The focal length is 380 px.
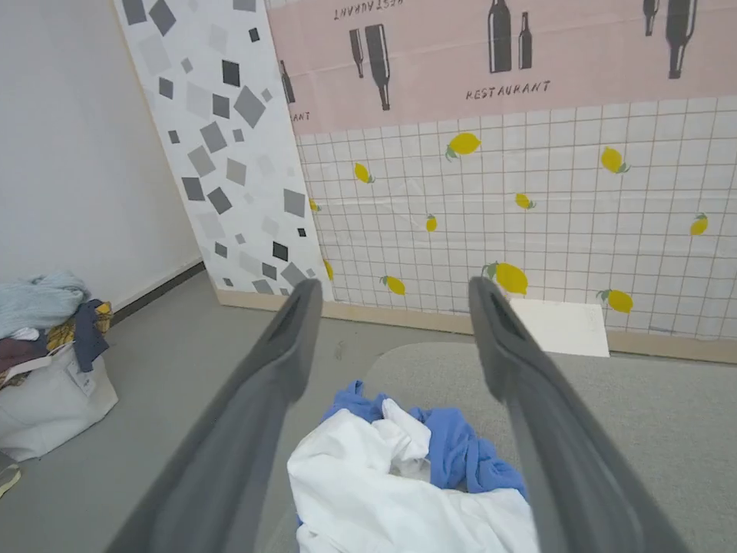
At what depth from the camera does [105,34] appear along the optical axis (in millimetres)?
1342

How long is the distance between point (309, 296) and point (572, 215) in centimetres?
90.2

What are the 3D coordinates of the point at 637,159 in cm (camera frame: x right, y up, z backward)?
(55.8, 24.4, -74.2)

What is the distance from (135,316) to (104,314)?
0.59 m

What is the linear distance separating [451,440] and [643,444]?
186mm

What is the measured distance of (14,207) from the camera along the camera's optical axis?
1.20 m

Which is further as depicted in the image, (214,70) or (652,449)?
(214,70)

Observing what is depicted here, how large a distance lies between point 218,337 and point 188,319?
23.1 centimetres

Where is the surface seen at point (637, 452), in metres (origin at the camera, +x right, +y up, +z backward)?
(0.254, -0.167, -0.344)

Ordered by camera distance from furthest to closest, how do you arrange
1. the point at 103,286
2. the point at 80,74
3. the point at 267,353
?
1. the point at 103,286
2. the point at 80,74
3. the point at 267,353

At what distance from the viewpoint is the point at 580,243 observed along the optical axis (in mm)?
867

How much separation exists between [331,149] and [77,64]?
104.4cm

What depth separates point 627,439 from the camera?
0.36 metres

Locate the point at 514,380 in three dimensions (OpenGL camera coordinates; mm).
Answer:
(30, -21, -77)

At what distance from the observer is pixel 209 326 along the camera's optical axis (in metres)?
1.42

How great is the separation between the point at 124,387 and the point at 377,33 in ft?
4.08

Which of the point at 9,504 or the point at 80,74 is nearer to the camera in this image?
the point at 9,504

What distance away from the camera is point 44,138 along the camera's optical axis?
1.25 meters

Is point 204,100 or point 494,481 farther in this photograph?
point 204,100

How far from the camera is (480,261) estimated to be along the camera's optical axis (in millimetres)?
993

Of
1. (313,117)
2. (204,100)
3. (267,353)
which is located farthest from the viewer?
(204,100)

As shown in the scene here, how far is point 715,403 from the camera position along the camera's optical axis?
375 mm

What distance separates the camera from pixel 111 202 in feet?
4.82
